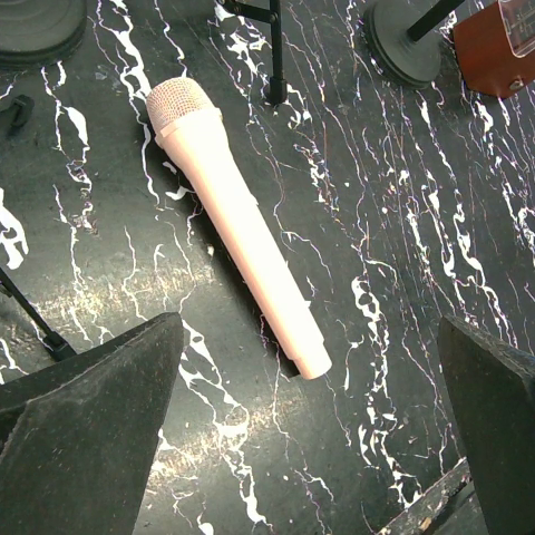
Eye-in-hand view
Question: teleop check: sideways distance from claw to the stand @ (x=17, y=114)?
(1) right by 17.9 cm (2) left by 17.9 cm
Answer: 2

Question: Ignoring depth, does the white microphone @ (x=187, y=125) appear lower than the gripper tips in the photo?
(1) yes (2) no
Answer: 2

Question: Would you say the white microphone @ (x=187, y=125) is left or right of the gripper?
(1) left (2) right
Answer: 1

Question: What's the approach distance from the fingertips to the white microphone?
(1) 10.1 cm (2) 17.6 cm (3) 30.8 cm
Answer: 2

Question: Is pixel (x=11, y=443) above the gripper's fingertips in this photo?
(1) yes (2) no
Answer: 2

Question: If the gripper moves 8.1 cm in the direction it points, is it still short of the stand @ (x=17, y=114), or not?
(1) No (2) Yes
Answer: 2

